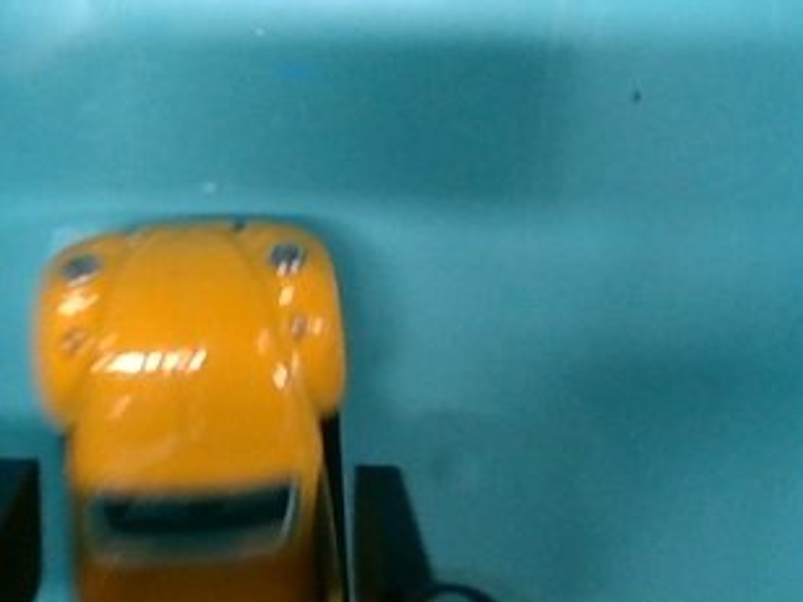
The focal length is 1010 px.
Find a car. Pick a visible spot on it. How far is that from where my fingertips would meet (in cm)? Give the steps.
Where the fingertips would meet: pixel (195, 554), depth ≈ 16.4 cm
Car: pixel (191, 394), depth ≈ 14.2 cm
Forward = object depth - fingertip depth = 14.2 - 16.4 = -2.2 cm
Right of the fingertips ≈ 0.1 cm
Down from the fingertips ≈ -3.1 cm
Straight-line distance = sqrt(forward^2 + right^2 + down^2) = sqrt((-2.2)^2 + 0.1^2 + (-3.1)^2) = 3.8 cm
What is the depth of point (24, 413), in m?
0.194
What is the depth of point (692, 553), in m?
0.189
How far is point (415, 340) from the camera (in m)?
0.187
